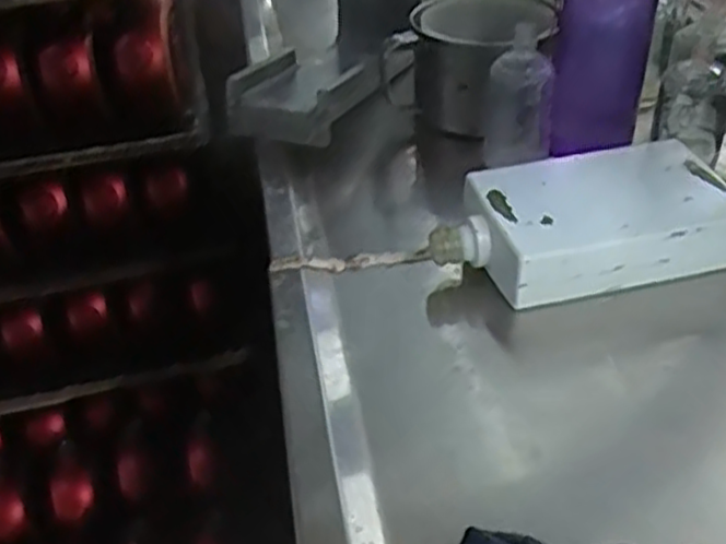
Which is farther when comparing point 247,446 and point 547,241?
point 247,446

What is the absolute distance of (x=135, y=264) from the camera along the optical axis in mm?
1066

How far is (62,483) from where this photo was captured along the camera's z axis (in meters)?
1.036

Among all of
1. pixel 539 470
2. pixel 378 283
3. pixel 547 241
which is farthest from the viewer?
pixel 539 470

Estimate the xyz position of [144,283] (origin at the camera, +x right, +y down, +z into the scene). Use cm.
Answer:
(-29.0, 1.5, 108.5)

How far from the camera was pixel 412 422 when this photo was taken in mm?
592

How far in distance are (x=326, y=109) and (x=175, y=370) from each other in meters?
0.540

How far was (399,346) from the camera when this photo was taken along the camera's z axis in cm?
56.6

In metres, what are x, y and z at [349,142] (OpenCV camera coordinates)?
(-0.012, -0.119, 0.742)

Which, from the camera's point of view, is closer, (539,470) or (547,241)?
(547,241)

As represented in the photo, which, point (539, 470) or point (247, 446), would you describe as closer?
point (539, 470)

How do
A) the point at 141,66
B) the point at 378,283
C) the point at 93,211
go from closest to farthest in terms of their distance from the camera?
1. the point at 378,283
2. the point at 141,66
3. the point at 93,211

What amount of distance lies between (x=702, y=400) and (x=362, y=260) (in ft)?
0.932

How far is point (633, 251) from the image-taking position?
53.6cm

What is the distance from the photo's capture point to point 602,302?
22.20 inches

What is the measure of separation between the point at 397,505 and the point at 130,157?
53.1 cm

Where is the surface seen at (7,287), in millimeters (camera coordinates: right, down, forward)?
(-449, 20, 1034)

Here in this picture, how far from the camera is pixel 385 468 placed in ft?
1.982

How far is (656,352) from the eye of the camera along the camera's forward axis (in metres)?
0.597

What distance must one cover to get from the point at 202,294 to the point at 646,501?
26.15 inches

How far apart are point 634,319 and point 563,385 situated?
0.072 m

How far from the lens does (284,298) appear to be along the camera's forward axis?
55.1 centimetres

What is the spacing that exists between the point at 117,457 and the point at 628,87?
780 millimetres
